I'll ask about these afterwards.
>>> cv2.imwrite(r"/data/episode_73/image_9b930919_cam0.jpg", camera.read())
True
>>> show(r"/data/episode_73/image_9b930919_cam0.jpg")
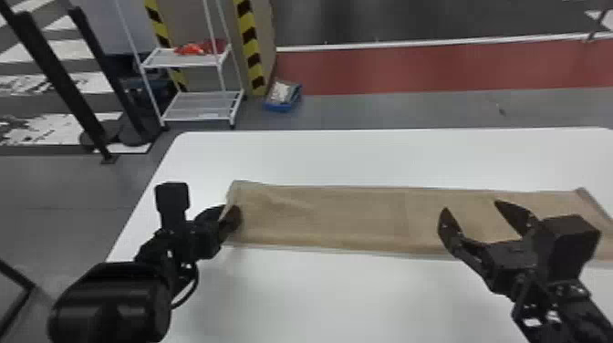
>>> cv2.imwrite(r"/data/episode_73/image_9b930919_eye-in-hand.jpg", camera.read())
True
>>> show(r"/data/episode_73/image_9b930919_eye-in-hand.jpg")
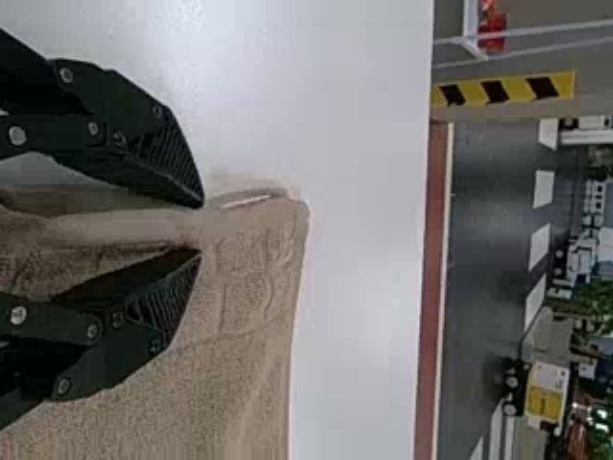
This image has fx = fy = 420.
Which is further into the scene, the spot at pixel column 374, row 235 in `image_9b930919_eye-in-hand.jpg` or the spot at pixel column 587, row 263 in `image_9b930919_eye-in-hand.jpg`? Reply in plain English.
The farther one is the spot at pixel column 587, row 263 in `image_9b930919_eye-in-hand.jpg`.
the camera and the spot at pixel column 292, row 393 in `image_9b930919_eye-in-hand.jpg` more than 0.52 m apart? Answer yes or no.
no
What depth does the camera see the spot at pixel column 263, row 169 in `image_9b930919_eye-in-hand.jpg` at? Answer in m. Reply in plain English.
The camera is 0.242 m from the spot at pixel column 263, row 169 in `image_9b930919_eye-in-hand.jpg`.
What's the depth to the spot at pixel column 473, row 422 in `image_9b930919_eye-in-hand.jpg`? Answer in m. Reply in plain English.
Roughly 4.023 m.
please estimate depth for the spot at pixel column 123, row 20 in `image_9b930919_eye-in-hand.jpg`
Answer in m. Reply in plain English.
It's 0.173 m away.
